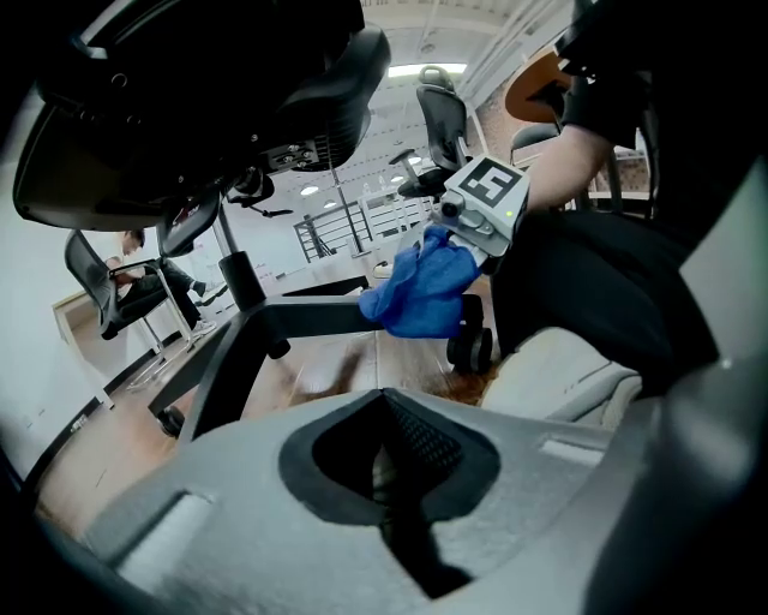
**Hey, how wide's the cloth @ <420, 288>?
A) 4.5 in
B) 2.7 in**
A) 4.5 in

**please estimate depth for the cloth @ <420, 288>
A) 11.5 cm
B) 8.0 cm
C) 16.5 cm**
C) 16.5 cm

